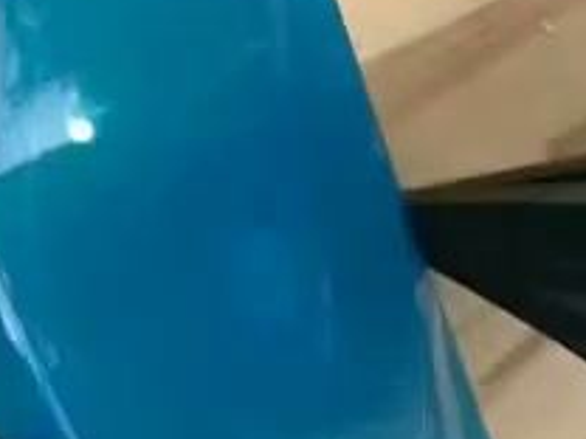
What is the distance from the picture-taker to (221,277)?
0.139m

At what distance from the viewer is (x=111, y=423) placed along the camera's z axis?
11.6cm

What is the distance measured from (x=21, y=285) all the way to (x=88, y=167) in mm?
21

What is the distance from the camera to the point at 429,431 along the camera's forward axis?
18.0cm

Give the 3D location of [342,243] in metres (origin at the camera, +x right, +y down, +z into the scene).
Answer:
(0.008, 0.005, 0.167)

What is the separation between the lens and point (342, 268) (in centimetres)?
16.6

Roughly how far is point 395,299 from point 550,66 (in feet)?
0.446

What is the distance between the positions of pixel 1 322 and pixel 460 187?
0.418 feet

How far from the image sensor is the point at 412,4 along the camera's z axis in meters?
0.247

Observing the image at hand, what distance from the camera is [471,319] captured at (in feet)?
0.820

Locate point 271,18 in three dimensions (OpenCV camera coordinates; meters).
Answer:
(-0.004, -0.034, 0.162)

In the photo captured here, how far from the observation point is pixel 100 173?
0.405 feet

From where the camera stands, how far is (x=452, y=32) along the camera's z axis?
0.843 ft

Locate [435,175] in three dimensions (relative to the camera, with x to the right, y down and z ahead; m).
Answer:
(0.036, -0.011, 0.245)

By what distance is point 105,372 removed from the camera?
0.117 meters

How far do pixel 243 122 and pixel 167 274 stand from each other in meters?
0.033

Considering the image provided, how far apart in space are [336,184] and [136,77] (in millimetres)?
49
